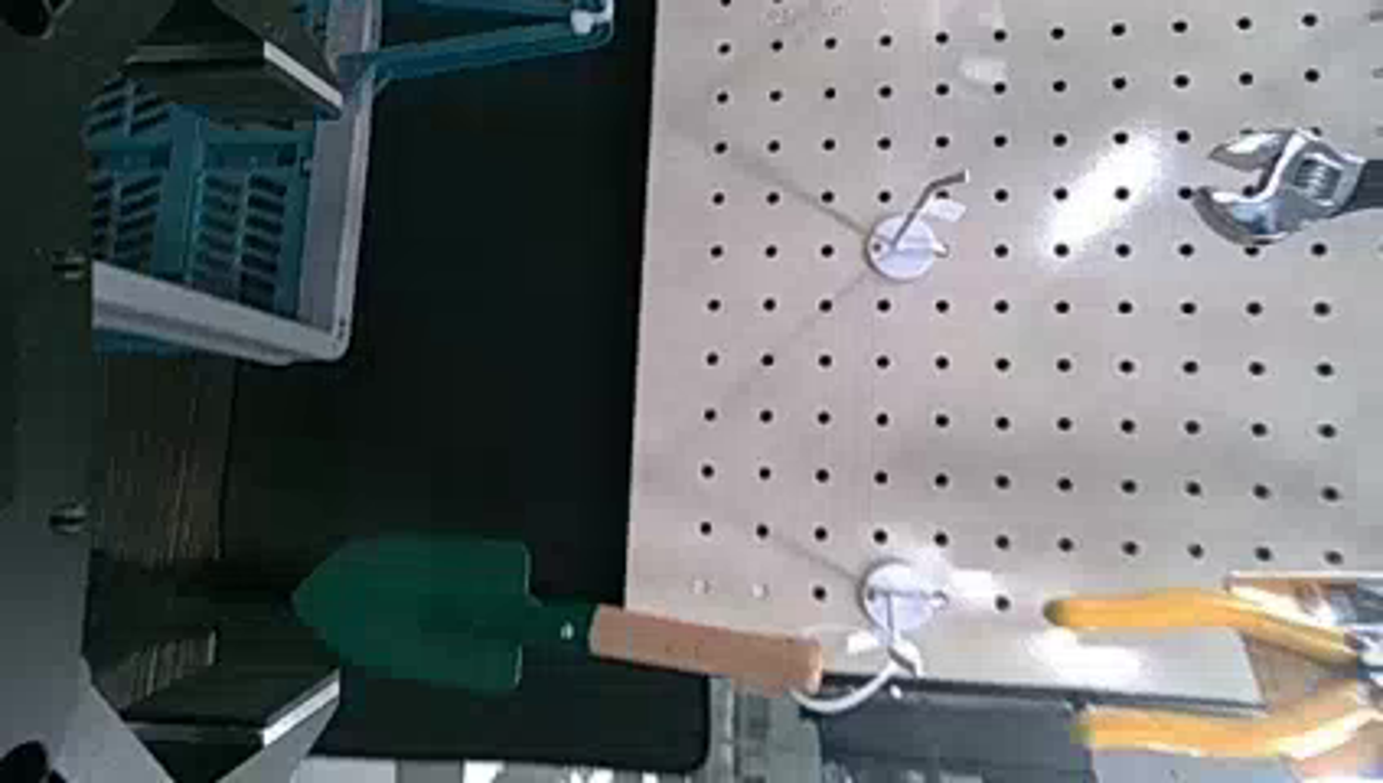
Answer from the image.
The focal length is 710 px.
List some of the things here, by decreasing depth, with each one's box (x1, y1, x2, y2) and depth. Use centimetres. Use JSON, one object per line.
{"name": "white pegboard", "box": [626, 0, 1383, 701], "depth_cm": 35.5}
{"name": "green garden trowel", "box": [294, 535, 822, 695], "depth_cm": 28.1}

